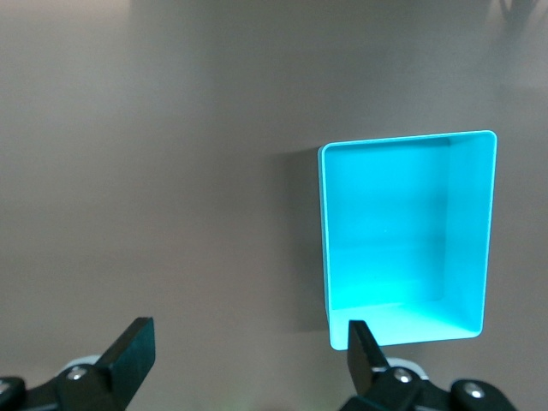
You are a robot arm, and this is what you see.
forward gap from the gripper tips along the gripper's pointing direction to the box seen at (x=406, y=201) - 37.1cm
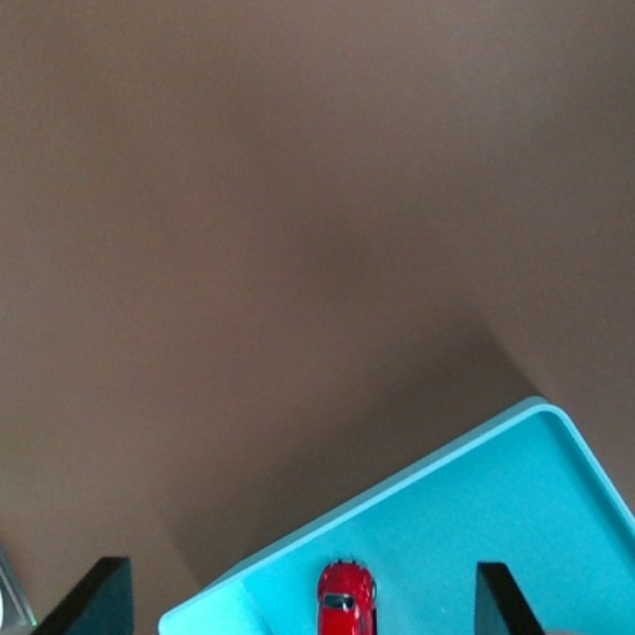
forward gap from the gripper tips along the gripper's pointing direction to the car - 21.1cm
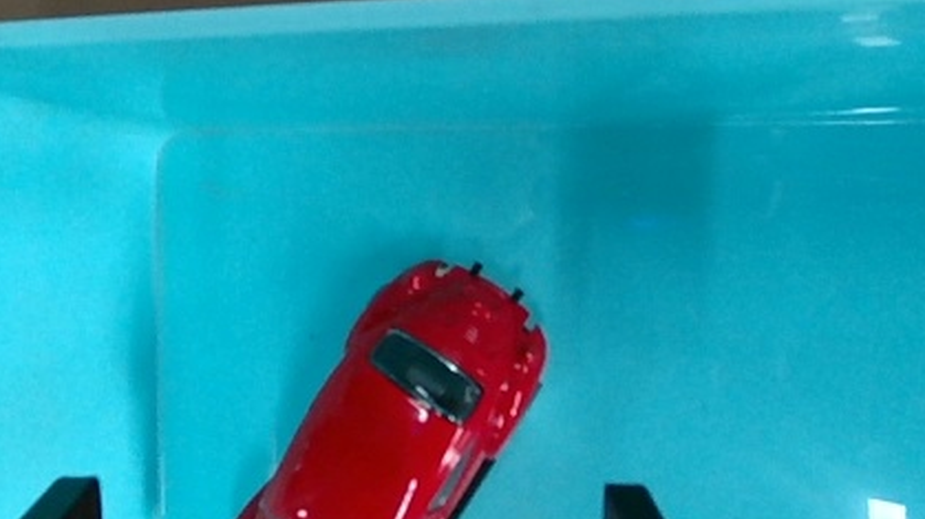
forward gap from the gripper tips along the gripper's pointing direction to the box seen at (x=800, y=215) - 4.6cm
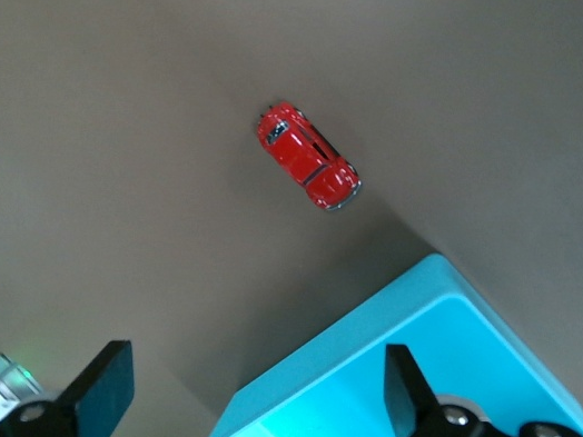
forward gap from the gripper tips along the gripper's pointing direction to the car - 22.6cm
